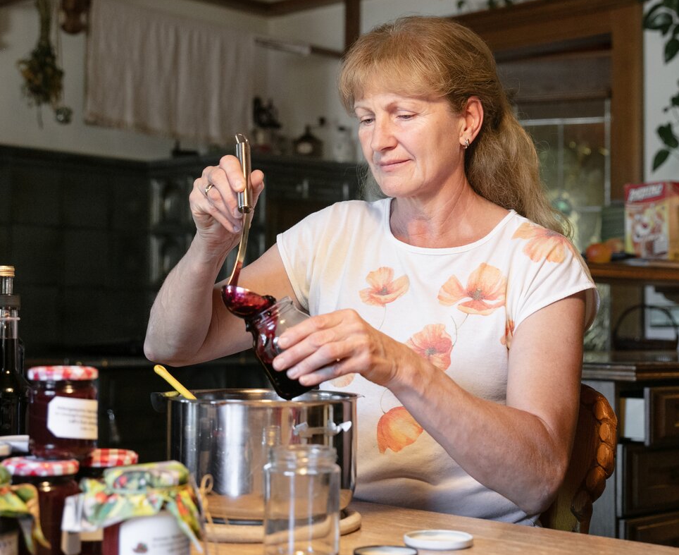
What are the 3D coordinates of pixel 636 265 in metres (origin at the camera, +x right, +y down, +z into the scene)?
(0.99, -0.04, 3.44)

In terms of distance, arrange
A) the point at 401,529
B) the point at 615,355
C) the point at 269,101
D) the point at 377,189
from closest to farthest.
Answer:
the point at 401,529 < the point at 377,189 < the point at 615,355 < the point at 269,101

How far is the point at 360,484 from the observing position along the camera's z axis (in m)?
1.57

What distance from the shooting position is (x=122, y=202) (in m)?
6.00

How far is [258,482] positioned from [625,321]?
13.4 feet

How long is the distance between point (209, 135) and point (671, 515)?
3.90 meters

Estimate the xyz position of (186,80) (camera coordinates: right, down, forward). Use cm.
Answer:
(-88, -113, 589)

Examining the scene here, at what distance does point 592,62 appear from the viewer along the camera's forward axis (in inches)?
205

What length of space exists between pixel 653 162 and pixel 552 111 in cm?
82

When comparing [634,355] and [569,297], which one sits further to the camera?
[634,355]

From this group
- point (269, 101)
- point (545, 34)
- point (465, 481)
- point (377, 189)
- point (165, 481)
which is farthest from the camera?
point (269, 101)

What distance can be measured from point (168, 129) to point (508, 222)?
14.2ft

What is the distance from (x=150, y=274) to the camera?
6174 mm

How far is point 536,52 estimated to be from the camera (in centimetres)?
535

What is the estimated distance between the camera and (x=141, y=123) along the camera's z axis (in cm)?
565

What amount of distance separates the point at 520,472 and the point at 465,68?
2.20ft

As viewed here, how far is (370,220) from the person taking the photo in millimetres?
1826

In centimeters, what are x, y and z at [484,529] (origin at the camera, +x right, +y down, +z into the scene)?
(17, 30, 123)

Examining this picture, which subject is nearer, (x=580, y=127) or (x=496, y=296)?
(x=496, y=296)

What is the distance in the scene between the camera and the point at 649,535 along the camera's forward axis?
8.70 feet

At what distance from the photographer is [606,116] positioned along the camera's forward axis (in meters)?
5.13

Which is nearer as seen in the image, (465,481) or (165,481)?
(165,481)

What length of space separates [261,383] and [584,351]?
2.38 metres
